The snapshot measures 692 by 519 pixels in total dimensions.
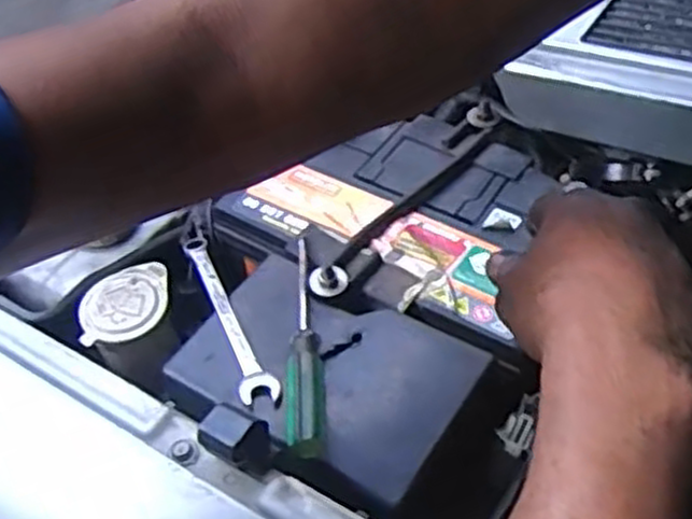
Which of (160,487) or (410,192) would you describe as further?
(410,192)

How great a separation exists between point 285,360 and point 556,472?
236 mm

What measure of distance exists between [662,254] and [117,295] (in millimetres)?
354

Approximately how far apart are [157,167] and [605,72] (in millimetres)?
394

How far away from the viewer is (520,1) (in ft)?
1.086

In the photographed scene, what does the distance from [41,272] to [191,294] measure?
11.5cm

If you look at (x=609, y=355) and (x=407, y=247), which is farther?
(x=407, y=247)

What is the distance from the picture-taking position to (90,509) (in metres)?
0.410

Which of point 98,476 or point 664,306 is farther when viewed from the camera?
point 98,476

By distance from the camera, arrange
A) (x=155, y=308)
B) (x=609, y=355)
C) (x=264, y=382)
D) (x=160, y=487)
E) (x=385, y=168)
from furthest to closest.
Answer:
(x=385, y=168) → (x=155, y=308) → (x=264, y=382) → (x=160, y=487) → (x=609, y=355)

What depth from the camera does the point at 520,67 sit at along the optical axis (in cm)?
58.4

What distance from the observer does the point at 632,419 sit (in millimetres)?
284

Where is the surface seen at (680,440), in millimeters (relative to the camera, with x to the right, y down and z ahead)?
(115, 63, 286)

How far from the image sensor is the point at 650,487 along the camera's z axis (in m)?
0.276

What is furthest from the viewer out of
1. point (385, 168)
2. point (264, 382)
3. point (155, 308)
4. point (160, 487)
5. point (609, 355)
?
point (385, 168)

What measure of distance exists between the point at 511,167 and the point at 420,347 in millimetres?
180

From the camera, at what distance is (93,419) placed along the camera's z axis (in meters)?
0.437

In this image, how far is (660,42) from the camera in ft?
1.932

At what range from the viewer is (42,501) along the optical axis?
1.399ft

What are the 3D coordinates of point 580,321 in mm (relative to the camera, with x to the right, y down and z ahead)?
(87, 23, 307)

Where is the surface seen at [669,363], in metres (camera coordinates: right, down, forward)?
(0.115, 0.037, 0.294)

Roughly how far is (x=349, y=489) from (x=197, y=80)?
255mm

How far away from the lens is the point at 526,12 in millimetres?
335
